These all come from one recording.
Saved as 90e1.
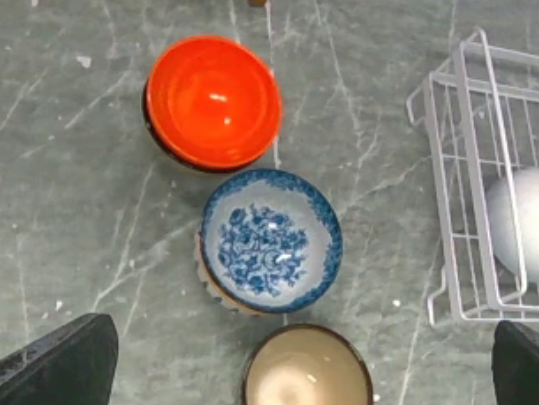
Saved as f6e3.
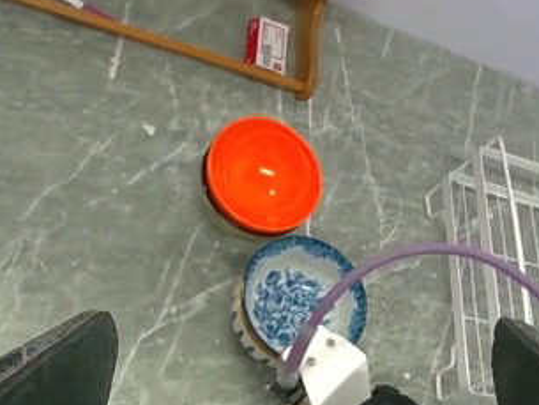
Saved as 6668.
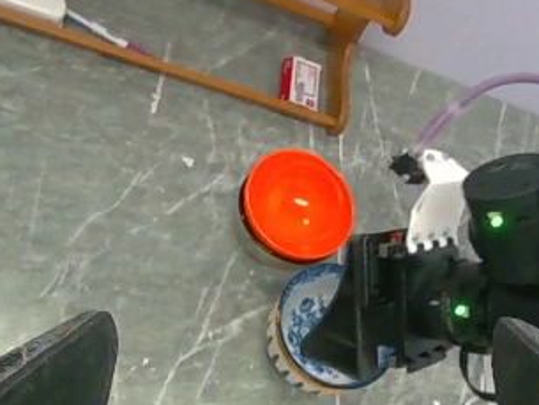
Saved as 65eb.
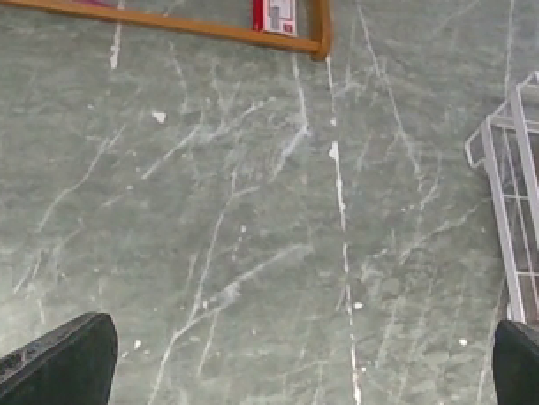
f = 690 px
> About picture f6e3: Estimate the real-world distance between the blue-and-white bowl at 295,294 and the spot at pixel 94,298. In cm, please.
18.3 centimeters.
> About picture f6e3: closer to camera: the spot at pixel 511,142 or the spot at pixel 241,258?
The spot at pixel 241,258.
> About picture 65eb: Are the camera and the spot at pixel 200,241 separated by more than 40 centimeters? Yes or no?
Yes.
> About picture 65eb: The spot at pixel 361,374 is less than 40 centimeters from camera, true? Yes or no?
No.
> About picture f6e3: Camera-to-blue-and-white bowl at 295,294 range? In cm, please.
65.4 centimeters.
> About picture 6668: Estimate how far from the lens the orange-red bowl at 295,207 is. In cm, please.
68.9 centimeters.
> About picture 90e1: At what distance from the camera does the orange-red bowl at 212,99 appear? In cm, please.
60.0 centimeters.
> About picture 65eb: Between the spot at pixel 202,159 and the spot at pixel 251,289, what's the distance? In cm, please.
13.4 centimeters.
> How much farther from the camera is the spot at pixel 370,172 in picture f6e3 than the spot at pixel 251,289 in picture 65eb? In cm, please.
18.8 centimeters.
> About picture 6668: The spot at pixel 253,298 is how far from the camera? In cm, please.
68.5 centimeters.
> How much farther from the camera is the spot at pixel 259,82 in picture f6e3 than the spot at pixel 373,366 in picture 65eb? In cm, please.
17.8 centimeters.
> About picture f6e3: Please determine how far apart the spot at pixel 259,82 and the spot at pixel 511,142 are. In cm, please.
38.1 centimeters.
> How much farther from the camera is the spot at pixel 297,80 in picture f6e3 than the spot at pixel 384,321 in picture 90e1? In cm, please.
16.8 centimeters.
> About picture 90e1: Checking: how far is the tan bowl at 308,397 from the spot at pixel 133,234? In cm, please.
20.3 centimeters.
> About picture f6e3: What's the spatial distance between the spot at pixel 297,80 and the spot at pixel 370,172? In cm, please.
13.6 centimeters.
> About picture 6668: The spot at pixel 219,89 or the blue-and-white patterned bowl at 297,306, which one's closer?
The blue-and-white patterned bowl at 297,306.
